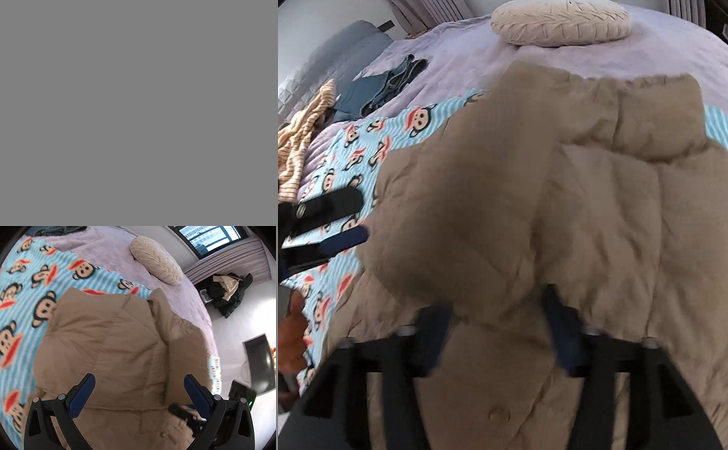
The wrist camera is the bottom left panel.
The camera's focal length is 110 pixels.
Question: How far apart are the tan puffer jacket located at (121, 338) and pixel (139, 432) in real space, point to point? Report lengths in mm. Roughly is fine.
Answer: about 183 mm

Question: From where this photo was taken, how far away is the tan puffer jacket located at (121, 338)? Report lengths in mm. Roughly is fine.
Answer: about 171 mm

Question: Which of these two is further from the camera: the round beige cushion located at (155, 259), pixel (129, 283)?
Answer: the round beige cushion located at (155, 259)

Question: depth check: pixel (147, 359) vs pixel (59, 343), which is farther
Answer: pixel (147, 359)

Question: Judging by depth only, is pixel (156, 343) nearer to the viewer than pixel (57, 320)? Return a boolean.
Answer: false

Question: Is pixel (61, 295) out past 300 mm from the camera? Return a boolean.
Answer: false

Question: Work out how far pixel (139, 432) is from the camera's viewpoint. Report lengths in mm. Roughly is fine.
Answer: about 150 mm

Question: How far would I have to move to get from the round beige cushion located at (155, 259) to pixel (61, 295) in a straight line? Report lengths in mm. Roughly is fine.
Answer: about 404 mm

